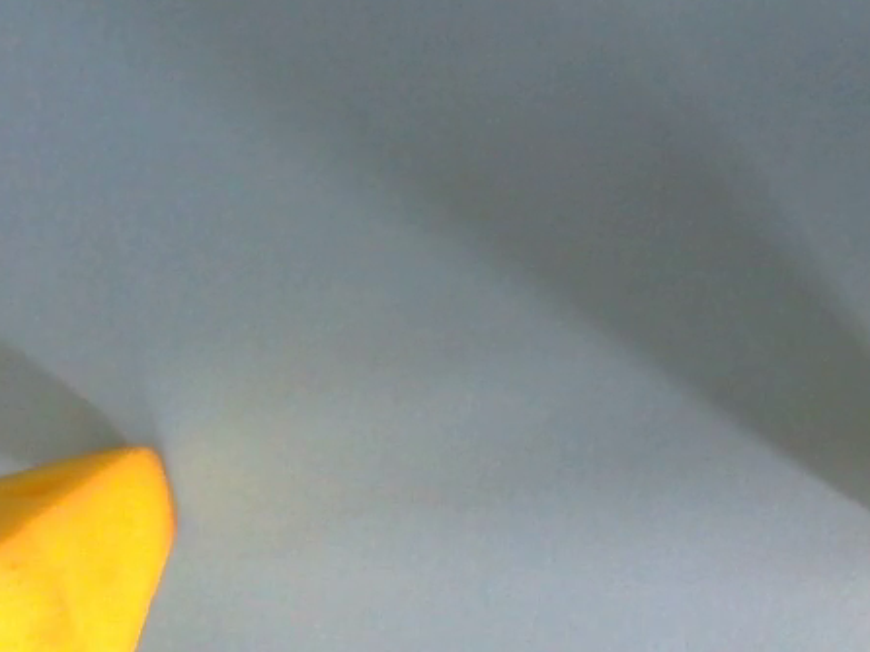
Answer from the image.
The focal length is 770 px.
jaws-to-sheet at [556, 127] translation:
0.0 in right, 1.8 in up, 0.2 in forward.
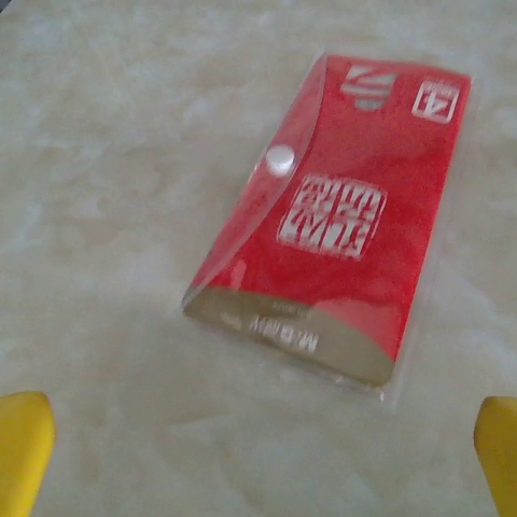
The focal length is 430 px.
jaws-to-red packet translation:
1.2 in right, 0.4 in up, 3.4 in forward.
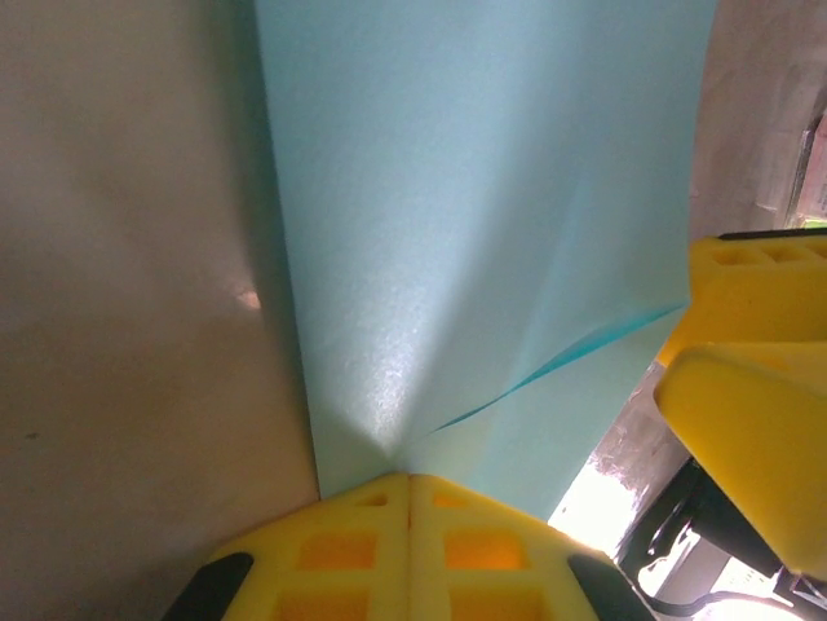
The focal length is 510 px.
jaws-to-paper at [411, 298] translation:
0.0 in right, 1.7 in up, 0.1 in back.
